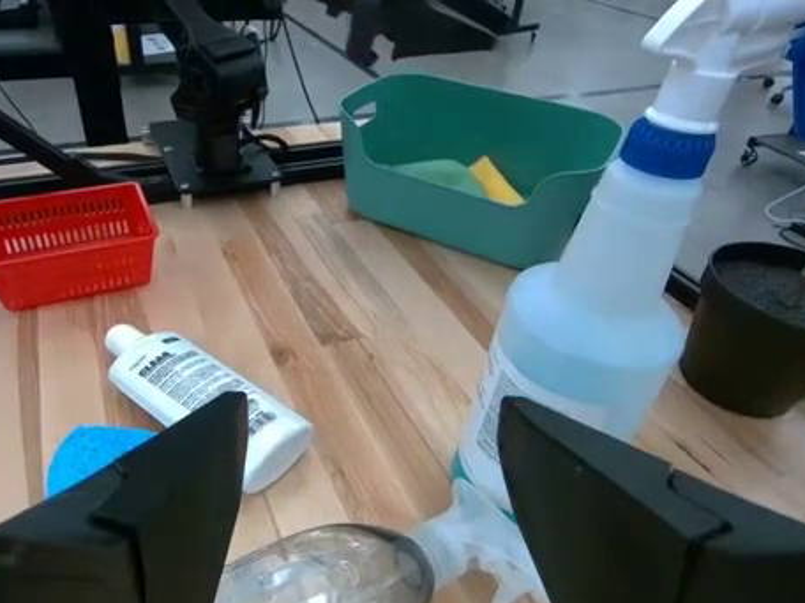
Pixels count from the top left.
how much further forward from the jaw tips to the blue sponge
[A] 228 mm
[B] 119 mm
A

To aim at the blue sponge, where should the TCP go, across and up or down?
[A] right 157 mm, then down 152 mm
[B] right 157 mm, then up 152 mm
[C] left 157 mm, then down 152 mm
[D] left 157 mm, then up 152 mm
C

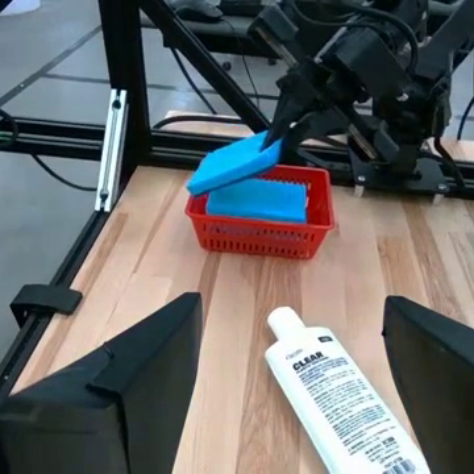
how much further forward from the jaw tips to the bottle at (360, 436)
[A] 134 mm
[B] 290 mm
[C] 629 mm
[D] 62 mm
A

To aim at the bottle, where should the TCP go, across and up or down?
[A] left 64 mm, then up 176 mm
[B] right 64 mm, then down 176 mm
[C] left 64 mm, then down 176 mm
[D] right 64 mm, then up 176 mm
B

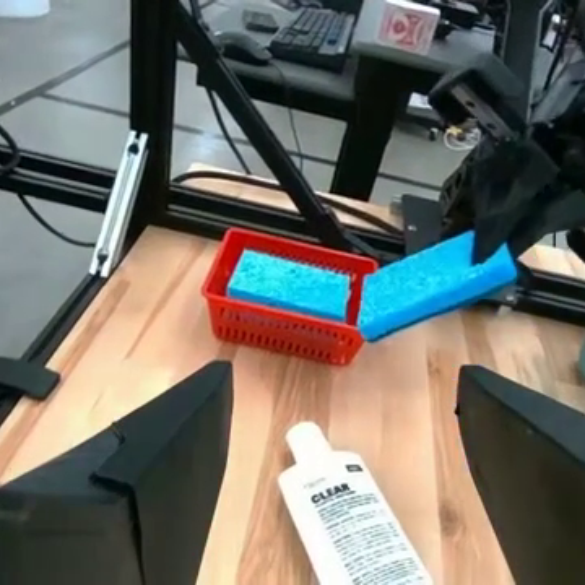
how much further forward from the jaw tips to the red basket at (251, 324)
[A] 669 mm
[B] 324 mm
B

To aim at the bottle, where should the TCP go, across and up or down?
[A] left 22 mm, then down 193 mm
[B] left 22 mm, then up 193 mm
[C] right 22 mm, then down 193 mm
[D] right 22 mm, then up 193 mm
C

